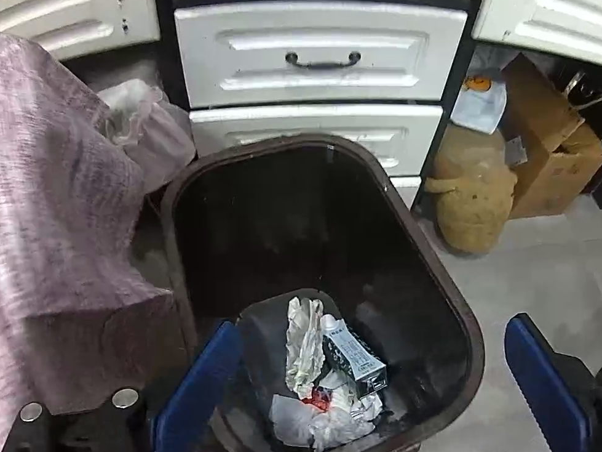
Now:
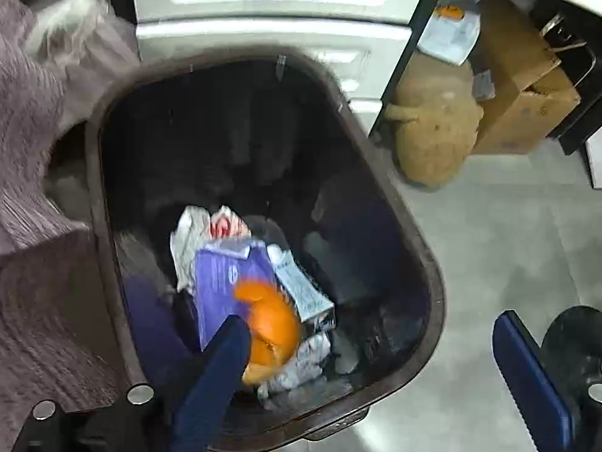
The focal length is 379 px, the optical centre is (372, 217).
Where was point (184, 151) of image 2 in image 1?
[244, 229]
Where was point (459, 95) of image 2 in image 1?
[493, 163]
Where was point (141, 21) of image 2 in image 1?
[193, 108]
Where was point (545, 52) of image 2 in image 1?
[569, 111]
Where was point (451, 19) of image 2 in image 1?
[478, 91]
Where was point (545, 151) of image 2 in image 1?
[580, 207]
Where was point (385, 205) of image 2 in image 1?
[429, 272]
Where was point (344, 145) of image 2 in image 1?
[387, 217]
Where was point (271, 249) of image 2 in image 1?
[326, 318]
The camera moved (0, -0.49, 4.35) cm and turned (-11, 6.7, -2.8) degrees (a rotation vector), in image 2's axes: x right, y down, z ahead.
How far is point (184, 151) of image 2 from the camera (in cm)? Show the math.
Same point in image 1: (244, 229)
Lens distortion: too large to triangulate
Estimated depth ≈ 36.1 cm
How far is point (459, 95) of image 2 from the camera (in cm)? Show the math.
Same point in image 1: (493, 163)
Lens distortion: too large to triangulate
Estimated depth ≈ 81.6 cm
